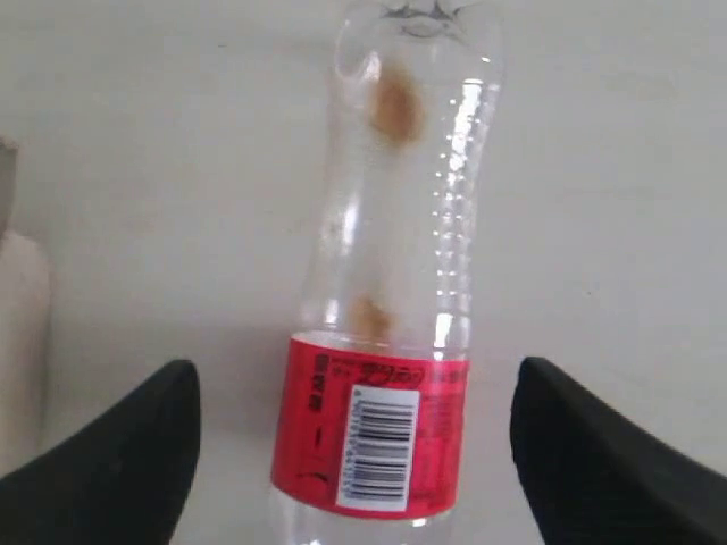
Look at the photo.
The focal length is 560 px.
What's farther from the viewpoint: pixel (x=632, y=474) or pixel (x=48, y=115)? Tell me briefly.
Pixel (x=48, y=115) is deeper.
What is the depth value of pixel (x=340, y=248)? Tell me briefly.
Somewhere near 8.7 inches.
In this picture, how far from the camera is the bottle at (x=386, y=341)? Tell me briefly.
The camera is 8.6 inches from the bottle at (x=386, y=341).
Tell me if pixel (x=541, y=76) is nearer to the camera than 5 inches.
No.
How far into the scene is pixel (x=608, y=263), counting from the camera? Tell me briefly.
Its depth is about 9.0 inches.
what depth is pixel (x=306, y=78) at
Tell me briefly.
Close to 8.9 inches.
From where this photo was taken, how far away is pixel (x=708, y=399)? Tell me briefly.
Approximately 8.9 inches.
